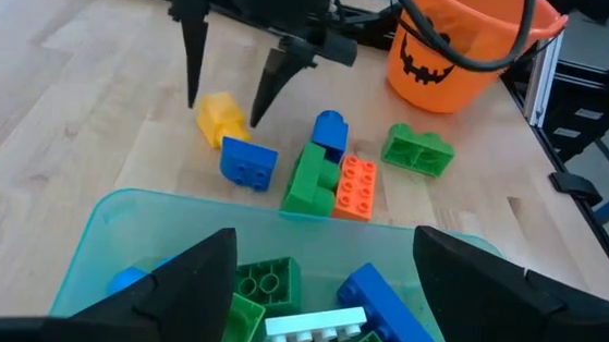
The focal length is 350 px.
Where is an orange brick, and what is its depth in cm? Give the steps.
Pixel: (358, 171)
Edges: (339, 185), (374, 192)
Size in the image = √((374 − 339)² + (192 − 185)²) = 36 px
True size ≈ 3.1 cm
Distance = focal length × true size ÷ size in the image = 350 × 3.1 ÷ 36 = 30.1 cm
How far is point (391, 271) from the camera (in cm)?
26.4
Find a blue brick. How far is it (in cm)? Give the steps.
Pixel: (366, 292)
Edges: (373, 329), (401, 302)
Size in the image = √((401 − 373)² + (329 − 302)²) = 39 px
True size ≈ 2.6 cm
Distance = focal length × true size ÷ size in the image = 350 × 2.6 ÷ 39 = 23.3 cm
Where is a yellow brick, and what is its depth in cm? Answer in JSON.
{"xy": [220, 119], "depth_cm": 31.1}
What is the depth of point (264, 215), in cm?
21.6
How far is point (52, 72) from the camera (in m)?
0.341
